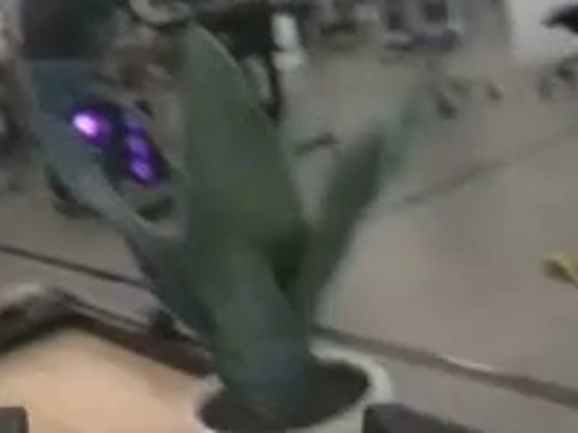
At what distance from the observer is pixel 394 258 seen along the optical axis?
361.0 cm

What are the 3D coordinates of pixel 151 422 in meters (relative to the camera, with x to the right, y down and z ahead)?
(-0.088, 0.133, 0.592)

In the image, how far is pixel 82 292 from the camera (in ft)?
2.780

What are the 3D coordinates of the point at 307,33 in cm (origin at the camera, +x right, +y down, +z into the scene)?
(8.0, -106.1, 567.4)

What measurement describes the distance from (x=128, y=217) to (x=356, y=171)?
0.329 feet

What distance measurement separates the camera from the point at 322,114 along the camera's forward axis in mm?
5654

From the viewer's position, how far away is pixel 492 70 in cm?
593.6

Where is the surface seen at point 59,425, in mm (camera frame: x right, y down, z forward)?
(-154, 142, 612)

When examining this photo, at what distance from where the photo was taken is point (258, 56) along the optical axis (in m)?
5.260

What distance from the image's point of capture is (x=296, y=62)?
18.624 feet

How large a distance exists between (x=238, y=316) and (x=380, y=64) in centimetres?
548.6

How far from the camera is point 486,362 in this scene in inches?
103.38

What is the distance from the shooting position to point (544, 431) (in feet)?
7.271

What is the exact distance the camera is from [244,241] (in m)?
0.373

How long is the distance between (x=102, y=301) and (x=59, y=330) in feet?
0.152

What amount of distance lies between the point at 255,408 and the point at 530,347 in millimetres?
2348

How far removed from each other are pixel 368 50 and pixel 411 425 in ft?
18.859
